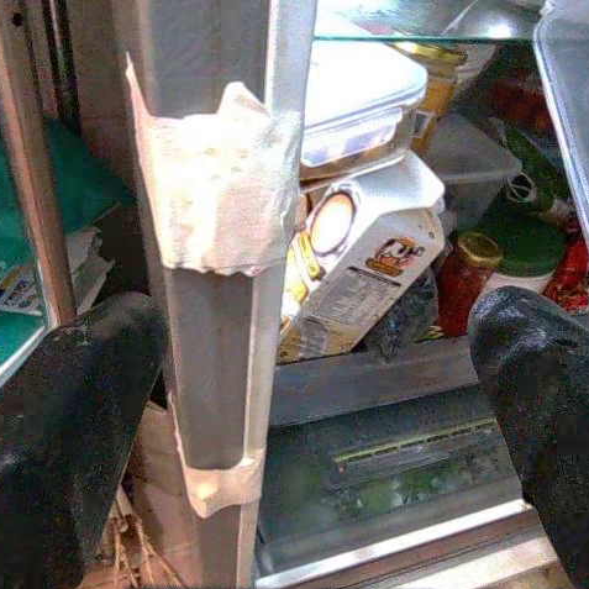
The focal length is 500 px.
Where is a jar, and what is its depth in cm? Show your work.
Pixel: (468, 268)
Edges: (440, 326), (485, 235)
Size in the image = √((485 - 440)² + (326 - 235)²) = 102 px
Physical size ≈ 8.4 cm
Depth = focal length · physical size / size in the image = 500 · 8.4 / 102 = 41.2 cm
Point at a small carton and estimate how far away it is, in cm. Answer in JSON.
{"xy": [369, 237], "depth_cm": 32.4}
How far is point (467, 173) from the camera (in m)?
0.39
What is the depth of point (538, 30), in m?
0.24
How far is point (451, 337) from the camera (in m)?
0.43
